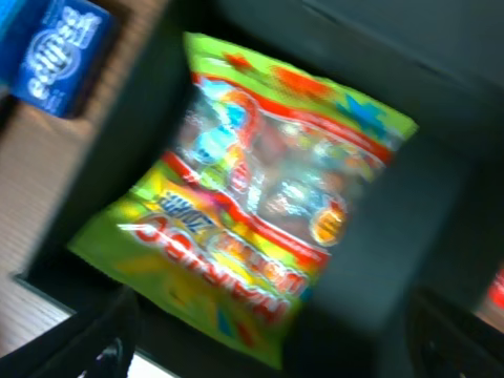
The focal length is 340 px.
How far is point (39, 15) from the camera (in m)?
0.22
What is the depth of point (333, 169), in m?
0.21
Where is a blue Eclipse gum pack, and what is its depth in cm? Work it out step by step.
Location: (69, 42)
Edges: (32, 40), (91, 67)
Size in pixels = sqrt((91 - 32)^2 + (67 - 40)^2) = 65 px
Physical size ≈ 4.2 cm
Depth = focal length * physical size / size in pixels = 340 * 4.2 / 65 = 22.0 cm
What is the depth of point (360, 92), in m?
0.21
